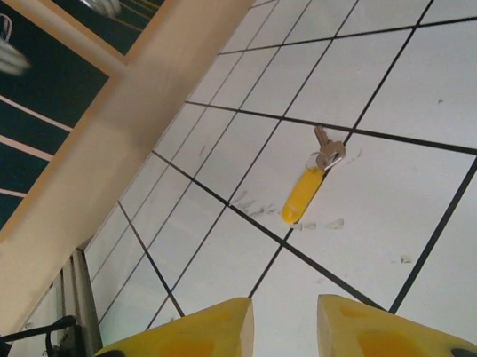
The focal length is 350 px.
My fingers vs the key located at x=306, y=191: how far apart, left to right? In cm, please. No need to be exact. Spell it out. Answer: Two centimetres right.
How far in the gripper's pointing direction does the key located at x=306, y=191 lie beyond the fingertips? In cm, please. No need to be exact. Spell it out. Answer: Seventeen centimetres.
